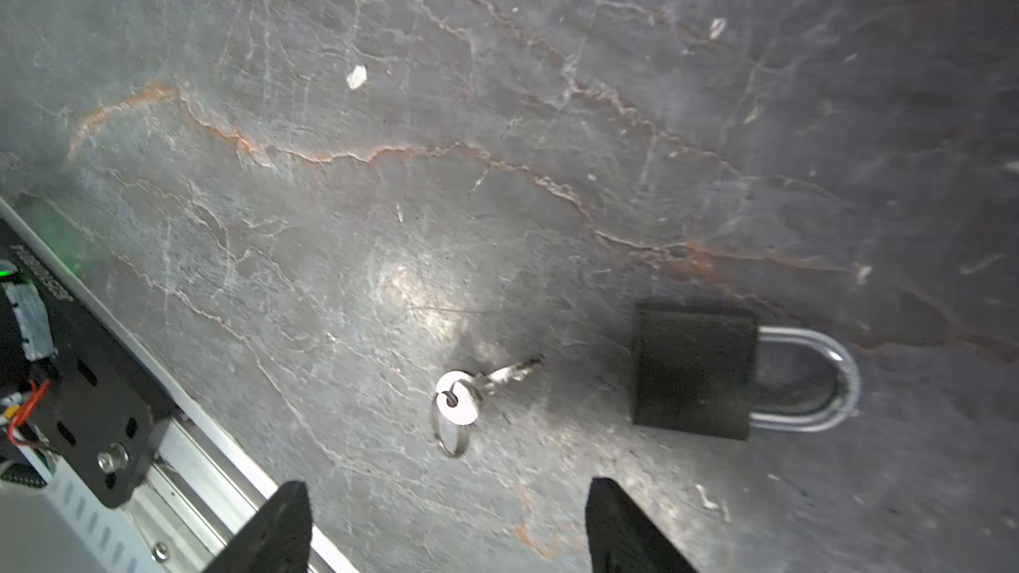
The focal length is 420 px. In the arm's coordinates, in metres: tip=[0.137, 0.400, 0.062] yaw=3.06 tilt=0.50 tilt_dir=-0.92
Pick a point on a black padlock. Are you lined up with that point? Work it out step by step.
Black padlock: pixel (695, 372)
Going straight down, the gripper lands at: (497, 416)
Gap right in the picture ~ 0.056 m
Gap up in the picture ~ 0.024 m
Picture right, in the arm's axes = (cos(yaw), sin(yaw)) = (cos(3.06), sin(3.06)) = (-0.997, 0.082)
Picture up, in the arm's axes = (-sin(yaw), cos(yaw)) = (-0.082, -0.997)
Move = gap right * picture right + gap up * picture up = 0.056 * (-0.997, 0.082) + 0.024 * (-0.082, -0.997) = (-0.058, -0.019) m
Target = tip + move = (0.137, 0.400) + (-0.058, -0.019) = (0.079, 0.381) m
Length of the move = sqrt((-0.058)**2 + (-0.019)**2) = 0.061 m
Lined up (within 0.02 m)? 0.061 >= 0.02, so no
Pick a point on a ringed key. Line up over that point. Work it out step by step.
Ringed key: pixel (478, 391)
Going straight down, the gripper lands at: (497, 416)
Gap right in the picture ~ -0.007 m
Gap up in the picture ~ 0.007 m
Picture right, in the arm's axes = (cos(yaw), sin(yaw)) = (cos(3.06), sin(3.06)) = (-0.997, 0.082)
Picture up, in the arm's axes = (-sin(yaw), cos(yaw)) = (-0.082, -0.997)
Move = gap right * picture right + gap up * picture up = -0.007 * (-0.997, 0.082) + 0.007 * (-0.082, -0.997) = (0.006, -0.008) m
Target = tip + move = (0.137, 0.400) + (0.006, -0.008) = (0.143, 0.392) m
Length of the move = sqrt(0.006**2 + (-0.008)**2) = 0.010 m
Lined up already (within 0.02 m)? 0.010 < 0.02, so yes
